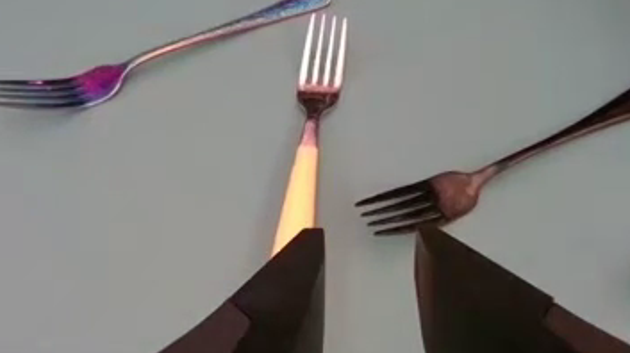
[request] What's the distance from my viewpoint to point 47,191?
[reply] The camera is 0.279 meters from point 47,191.
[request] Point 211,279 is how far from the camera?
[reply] Depth: 0.257 meters.
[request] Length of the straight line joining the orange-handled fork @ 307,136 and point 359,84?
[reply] 0.053 meters or so.
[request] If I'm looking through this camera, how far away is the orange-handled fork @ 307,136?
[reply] Estimated at 0.296 meters.
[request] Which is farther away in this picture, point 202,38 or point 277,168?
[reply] point 202,38
